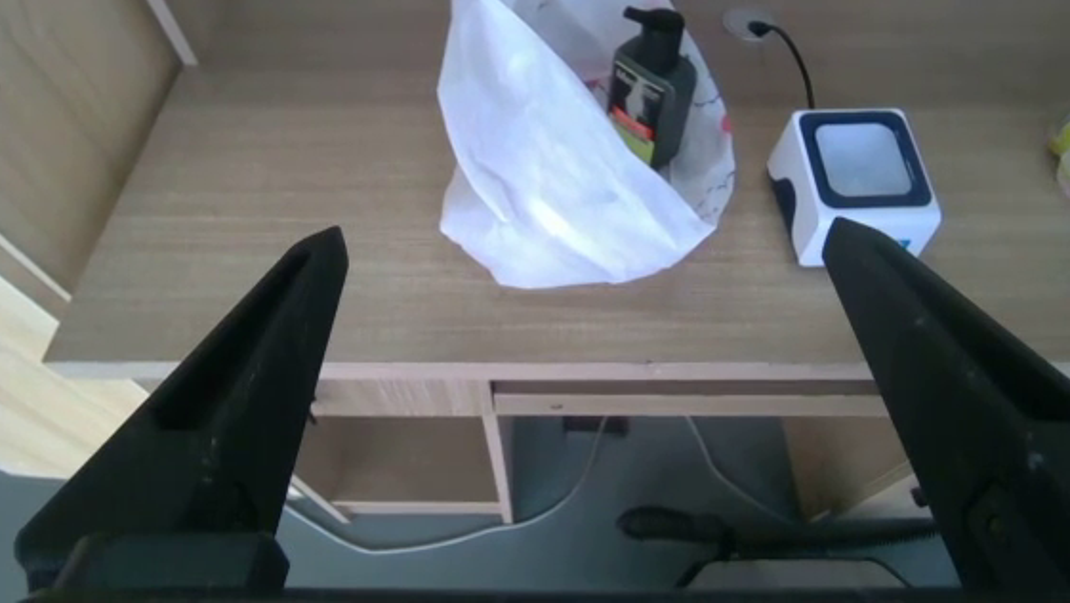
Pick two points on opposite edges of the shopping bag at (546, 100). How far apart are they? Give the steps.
Actual size ≈ 22.1 cm
Edges: (439, 104), (720, 96)
Size in the image = √((720 − 439)² + (104 − 96)²) = 281 px
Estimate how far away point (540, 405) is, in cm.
54.2
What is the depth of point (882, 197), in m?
0.44
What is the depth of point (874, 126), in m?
0.47
